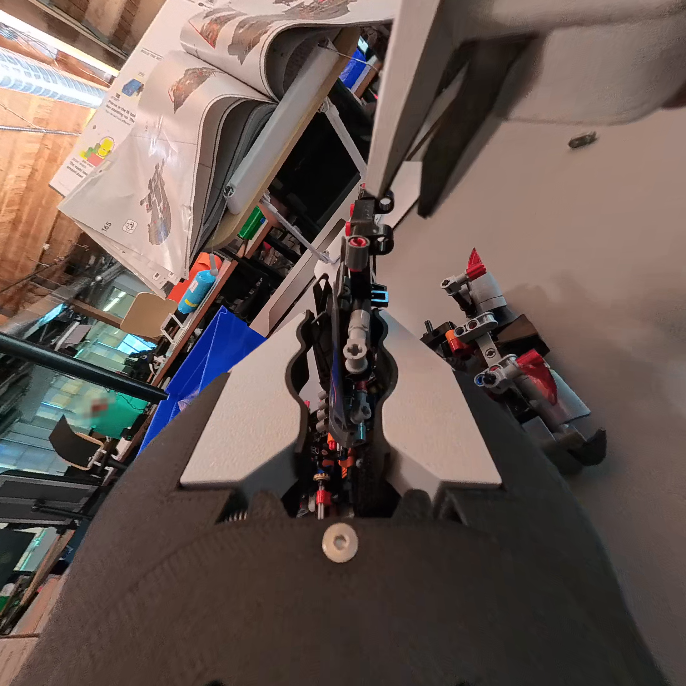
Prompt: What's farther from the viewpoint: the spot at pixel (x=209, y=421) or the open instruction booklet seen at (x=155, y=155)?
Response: The open instruction booklet seen at (x=155, y=155).

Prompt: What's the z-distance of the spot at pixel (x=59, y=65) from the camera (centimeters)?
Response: About 310.6 cm.

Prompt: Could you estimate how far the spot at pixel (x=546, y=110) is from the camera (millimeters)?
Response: About 95 mm.

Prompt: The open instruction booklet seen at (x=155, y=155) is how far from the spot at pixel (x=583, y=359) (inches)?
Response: About 17.6 in.

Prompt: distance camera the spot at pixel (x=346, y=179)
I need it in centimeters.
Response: About 120.9 cm.

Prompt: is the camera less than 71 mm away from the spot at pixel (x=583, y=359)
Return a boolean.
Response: False

